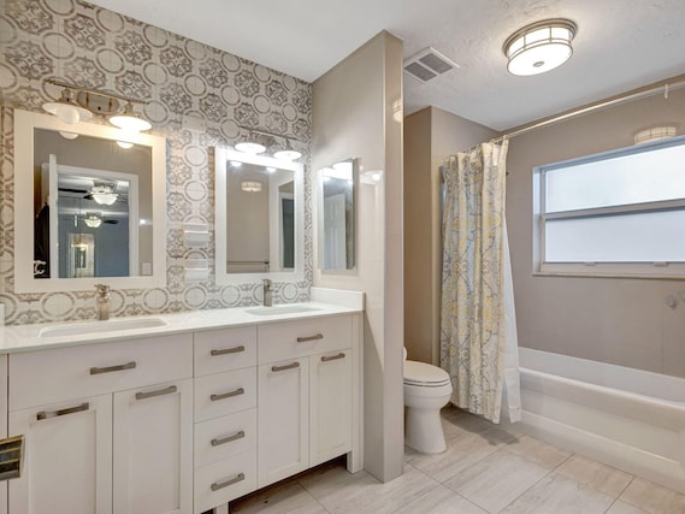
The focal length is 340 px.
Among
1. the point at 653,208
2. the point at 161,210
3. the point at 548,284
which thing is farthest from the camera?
the point at 548,284

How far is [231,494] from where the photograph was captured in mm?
1616

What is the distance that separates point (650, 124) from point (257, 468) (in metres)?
3.40

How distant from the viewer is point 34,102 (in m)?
1.66

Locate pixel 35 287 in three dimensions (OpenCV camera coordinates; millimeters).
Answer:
(-1454, 142, 1642)

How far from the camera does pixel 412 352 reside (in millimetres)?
3040

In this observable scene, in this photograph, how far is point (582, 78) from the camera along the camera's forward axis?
240 centimetres

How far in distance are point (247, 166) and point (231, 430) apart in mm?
1550

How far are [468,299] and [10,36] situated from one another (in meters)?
2.98

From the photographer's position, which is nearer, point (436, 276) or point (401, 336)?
point (401, 336)

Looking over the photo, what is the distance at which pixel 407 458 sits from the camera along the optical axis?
2.16 meters

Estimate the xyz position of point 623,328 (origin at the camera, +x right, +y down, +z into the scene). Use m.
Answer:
(2.14, 0.54, 2.60)

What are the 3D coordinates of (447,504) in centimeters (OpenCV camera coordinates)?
(53, 126, 174)

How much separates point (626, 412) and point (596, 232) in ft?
4.83

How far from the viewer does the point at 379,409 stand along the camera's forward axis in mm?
1975

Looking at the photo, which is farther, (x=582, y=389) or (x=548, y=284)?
(x=548, y=284)

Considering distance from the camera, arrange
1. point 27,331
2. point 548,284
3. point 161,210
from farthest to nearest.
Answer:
point 548,284 → point 161,210 → point 27,331

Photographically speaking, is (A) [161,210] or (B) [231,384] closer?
(B) [231,384]

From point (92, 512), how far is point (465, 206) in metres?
2.64

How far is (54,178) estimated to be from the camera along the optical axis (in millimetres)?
1698

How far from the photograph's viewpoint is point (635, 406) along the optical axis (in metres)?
1.94

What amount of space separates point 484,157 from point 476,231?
0.54m

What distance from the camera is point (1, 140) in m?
1.58
